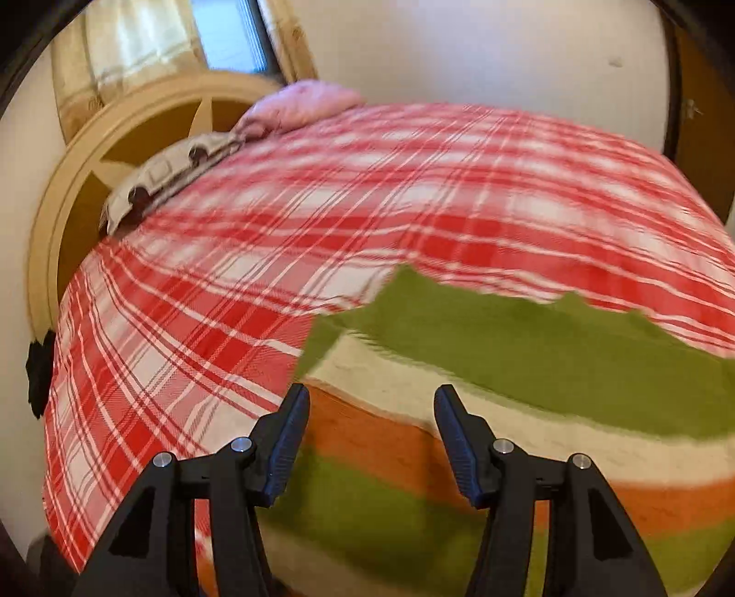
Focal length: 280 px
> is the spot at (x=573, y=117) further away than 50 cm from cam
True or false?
true
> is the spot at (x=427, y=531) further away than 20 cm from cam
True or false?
false
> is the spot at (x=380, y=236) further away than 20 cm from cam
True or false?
true
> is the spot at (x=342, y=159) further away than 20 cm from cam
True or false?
true
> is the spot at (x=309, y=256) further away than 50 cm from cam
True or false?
false
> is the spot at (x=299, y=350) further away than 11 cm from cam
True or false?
true
